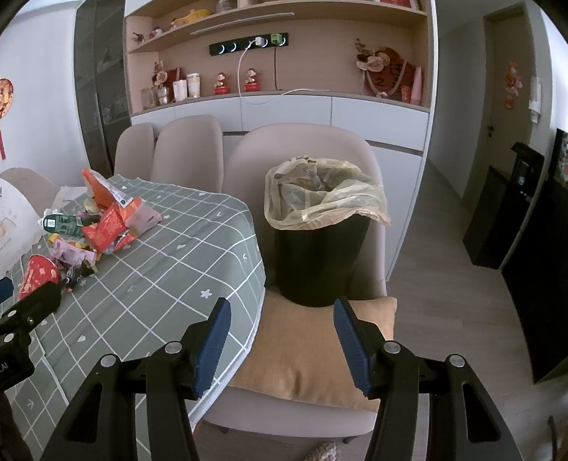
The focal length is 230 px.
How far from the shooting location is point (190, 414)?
13.4cm

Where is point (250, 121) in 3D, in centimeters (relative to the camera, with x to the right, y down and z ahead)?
(-15.2, -51.2, 100.0)

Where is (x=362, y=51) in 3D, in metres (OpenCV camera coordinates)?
(0.393, -0.911, 0.874)

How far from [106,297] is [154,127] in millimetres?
1289

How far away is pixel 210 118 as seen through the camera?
90.9 cm

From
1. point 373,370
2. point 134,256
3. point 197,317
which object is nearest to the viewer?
point 373,370

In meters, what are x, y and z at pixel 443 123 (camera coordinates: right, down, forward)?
(2.242, -1.547, 2.472)

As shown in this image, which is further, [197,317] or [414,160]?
[414,160]

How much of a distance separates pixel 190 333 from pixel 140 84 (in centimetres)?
171.6

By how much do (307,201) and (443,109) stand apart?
135.55 inches

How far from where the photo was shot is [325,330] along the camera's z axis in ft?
1.436

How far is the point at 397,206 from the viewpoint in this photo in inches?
39.94

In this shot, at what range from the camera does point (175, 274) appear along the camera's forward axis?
0.896 ft

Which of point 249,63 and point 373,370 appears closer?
point 373,370

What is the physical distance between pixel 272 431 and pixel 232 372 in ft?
1.177

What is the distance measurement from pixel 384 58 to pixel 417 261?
125.2cm

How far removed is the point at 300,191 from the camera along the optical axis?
369 millimetres

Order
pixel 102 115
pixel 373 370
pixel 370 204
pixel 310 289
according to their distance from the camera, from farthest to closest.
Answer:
pixel 102 115, pixel 310 289, pixel 370 204, pixel 373 370

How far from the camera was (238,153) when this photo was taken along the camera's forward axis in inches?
20.99

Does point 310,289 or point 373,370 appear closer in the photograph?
point 373,370

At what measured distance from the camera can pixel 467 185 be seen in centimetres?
202.3

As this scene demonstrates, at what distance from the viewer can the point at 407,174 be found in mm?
914

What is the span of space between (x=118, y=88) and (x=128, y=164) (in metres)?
0.595
